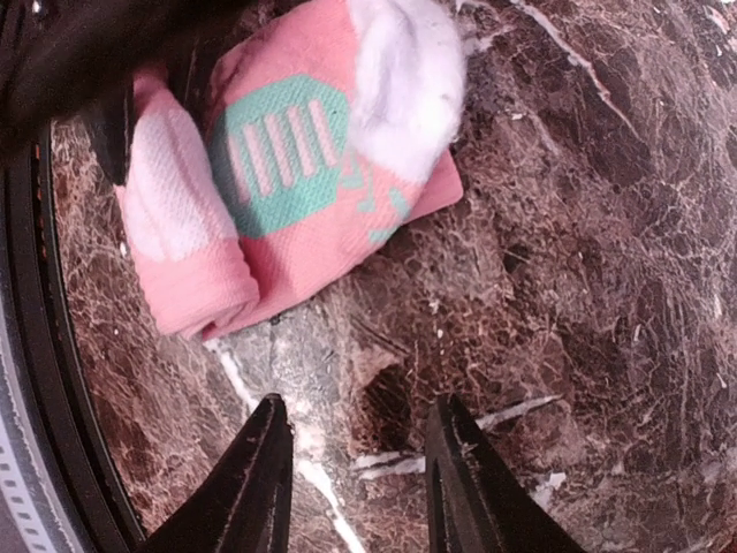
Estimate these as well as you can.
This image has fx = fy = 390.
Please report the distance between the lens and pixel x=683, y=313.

10.7 centimeters.

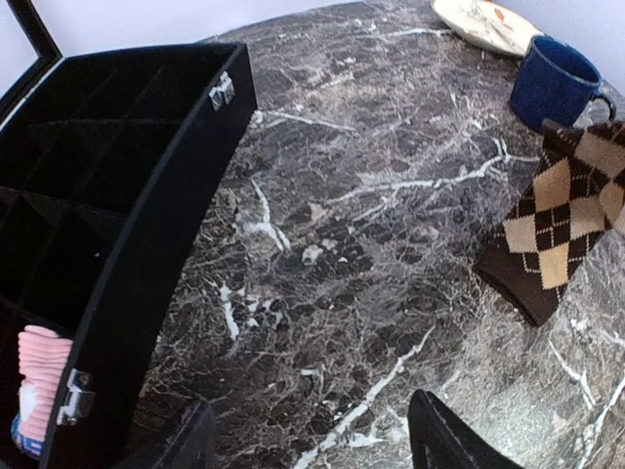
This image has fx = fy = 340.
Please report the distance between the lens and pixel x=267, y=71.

35.2 centimeters.

